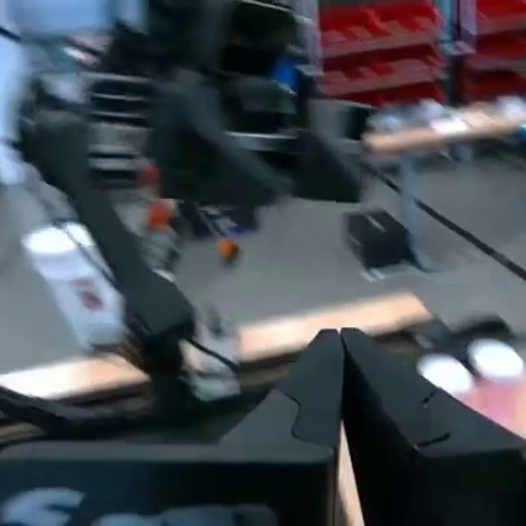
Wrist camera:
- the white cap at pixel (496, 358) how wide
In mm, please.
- About 31 millimeters.
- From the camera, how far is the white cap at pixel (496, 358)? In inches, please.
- About 11.4 inches.
